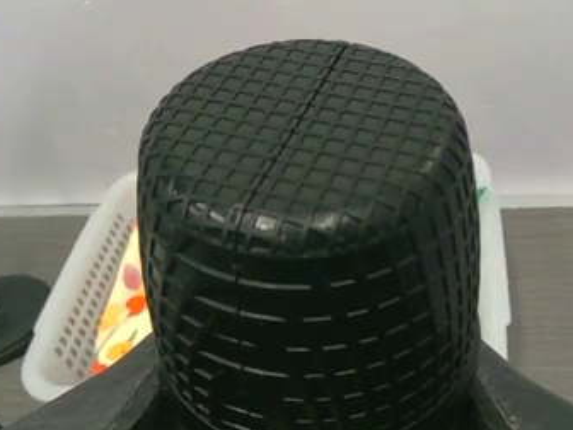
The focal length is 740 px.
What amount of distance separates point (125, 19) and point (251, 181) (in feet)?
2.234

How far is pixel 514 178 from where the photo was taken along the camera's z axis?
2.445 feet

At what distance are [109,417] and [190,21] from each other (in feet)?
2.142

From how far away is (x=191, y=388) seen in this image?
9.5 centimetres

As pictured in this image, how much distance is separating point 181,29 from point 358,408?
66.4 cm

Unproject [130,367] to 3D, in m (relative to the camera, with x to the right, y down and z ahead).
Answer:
(-0.023, 0.023, 0.111)

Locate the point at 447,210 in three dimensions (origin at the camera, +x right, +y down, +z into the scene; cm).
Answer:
(1.8, 0.0, 8.3)

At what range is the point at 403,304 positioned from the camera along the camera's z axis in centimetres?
8.3

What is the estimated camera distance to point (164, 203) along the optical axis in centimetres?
8.1

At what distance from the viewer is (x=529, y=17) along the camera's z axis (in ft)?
2.078

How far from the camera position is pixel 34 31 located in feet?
2.455

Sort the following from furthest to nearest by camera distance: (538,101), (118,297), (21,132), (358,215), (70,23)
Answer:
1. (21,132)
2. (70,23)
3. (538,101)
4. (118,297)
5. (358,215)

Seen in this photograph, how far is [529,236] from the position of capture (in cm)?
68.9

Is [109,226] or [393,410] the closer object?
[393,410]

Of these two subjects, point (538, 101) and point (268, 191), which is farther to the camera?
point (538, 101)

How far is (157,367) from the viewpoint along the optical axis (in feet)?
0.361

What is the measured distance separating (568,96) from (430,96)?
64.1 cm

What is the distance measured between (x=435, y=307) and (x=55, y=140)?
2.642ft

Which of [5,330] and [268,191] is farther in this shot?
[5,330]

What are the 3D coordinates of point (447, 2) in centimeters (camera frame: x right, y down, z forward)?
(14.2, -18.5, 64.2)

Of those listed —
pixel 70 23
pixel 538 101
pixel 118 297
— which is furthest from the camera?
pixel 70 23

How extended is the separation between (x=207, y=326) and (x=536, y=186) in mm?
711

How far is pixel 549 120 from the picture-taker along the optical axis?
27.31 inches
